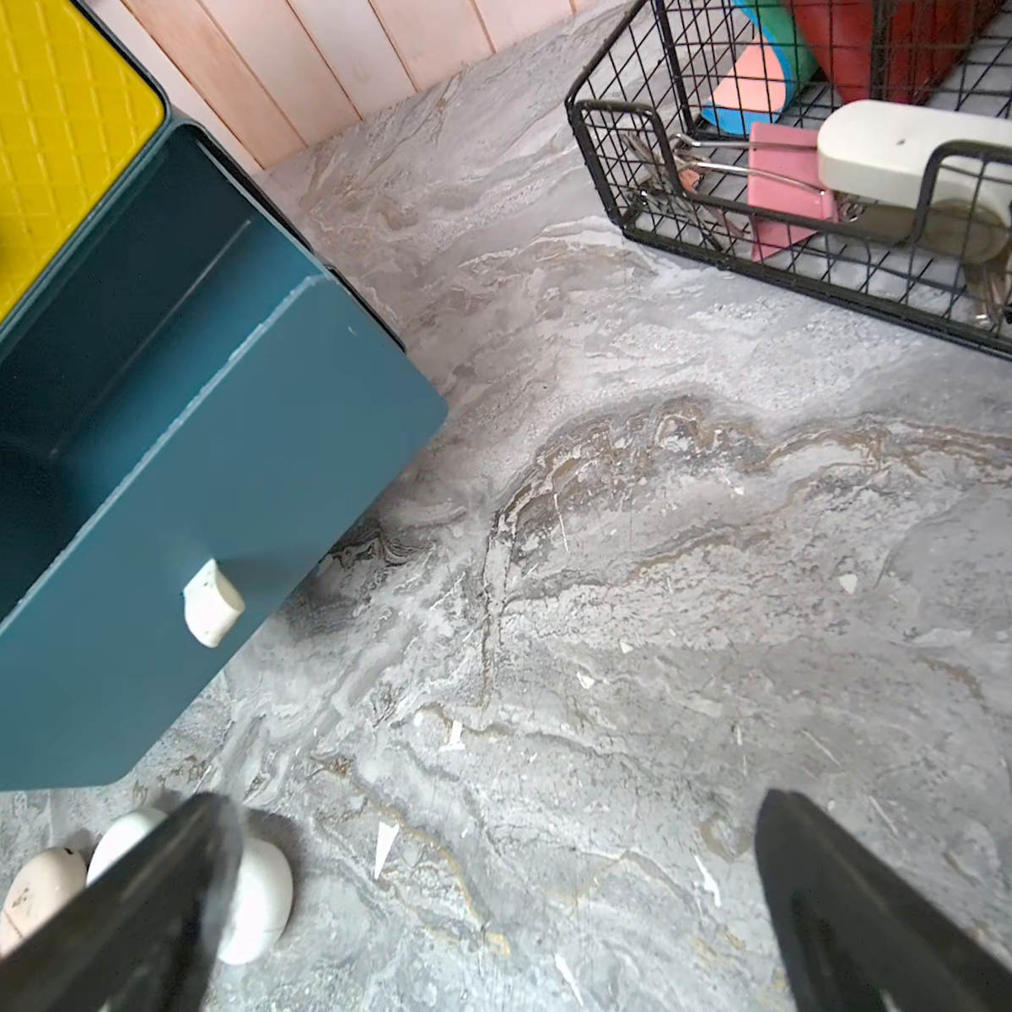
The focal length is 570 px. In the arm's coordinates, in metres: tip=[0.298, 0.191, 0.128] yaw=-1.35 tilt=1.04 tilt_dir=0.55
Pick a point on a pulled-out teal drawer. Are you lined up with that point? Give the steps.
Pulled-out teal drawer: pixel (144, 570)
Going straight down, the gripper lands at: (678, 824)
Offset right in the image ≈ -0.118 m
Offset up in the image ≈ 0.061 m
Image right, in the arm's axes = (cos(yaw), sin(yaw)) = (cos(-1.35), sin(-1.35)) = (0.219, -0.976)
Image up, in the arm's axes = (-sin(yaw), cos(yaw)) = (0.976, 0.219)
Move = offset right × image right + offset up × image up = -0.118 × (0.219, -0.976) + 0.061 × (0.976, 0.219) = (0.034, 0.129) m
Goal = tip + move = (0.298, 0.191) + (0.034, 0.129) = (0.332, 0.320) m
Distance to move = √(0.034² + 0.129²) = 0.133 m
Lined up (within 0.02 m)? 0.133 ≥ 0.02, so no
